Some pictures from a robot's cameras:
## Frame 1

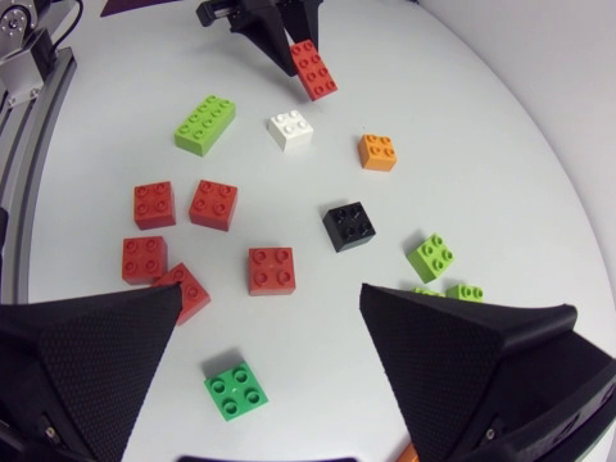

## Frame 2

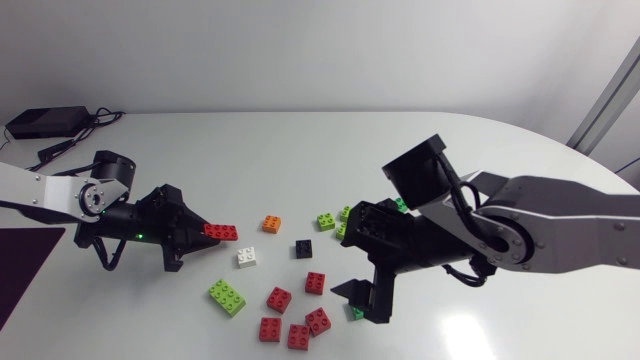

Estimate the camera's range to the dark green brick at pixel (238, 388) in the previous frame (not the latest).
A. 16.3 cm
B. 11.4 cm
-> A.
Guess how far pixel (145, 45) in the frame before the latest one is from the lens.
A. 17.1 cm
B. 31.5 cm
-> B.
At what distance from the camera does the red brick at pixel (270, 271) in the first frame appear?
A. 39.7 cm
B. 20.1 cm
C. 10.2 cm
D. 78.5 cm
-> B.
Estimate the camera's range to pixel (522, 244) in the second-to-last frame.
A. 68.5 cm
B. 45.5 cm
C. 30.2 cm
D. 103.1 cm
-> C.
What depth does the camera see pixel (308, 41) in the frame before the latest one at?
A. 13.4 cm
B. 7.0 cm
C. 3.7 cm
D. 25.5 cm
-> D.
